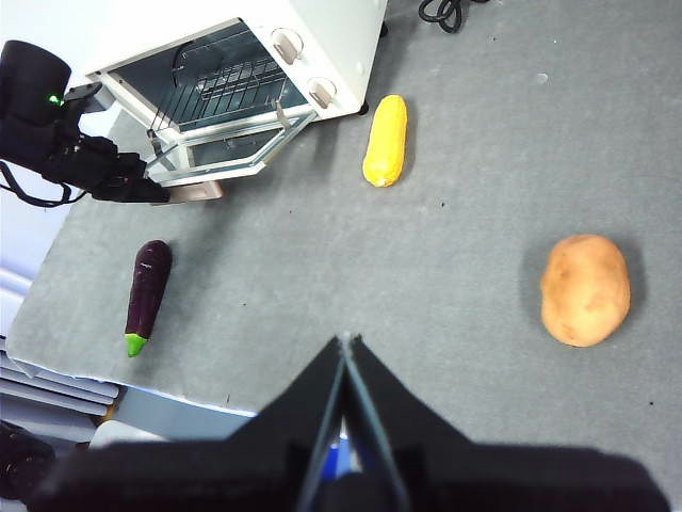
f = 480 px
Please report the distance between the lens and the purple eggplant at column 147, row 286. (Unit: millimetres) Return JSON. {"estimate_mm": 670}
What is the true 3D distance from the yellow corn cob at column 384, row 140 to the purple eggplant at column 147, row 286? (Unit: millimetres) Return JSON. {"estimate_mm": 383}
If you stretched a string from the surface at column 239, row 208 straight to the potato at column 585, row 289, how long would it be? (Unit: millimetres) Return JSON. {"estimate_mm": 481}
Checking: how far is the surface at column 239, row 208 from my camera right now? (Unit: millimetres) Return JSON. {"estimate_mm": 694}
